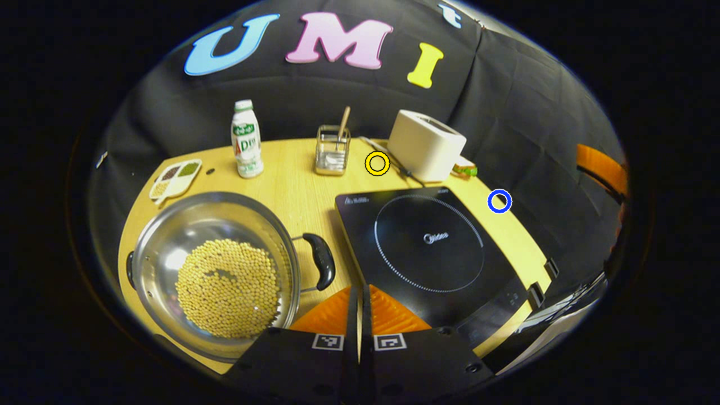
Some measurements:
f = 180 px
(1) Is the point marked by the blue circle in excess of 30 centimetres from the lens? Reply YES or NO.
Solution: YES.
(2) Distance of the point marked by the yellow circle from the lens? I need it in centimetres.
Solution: 48.4 centimetres.
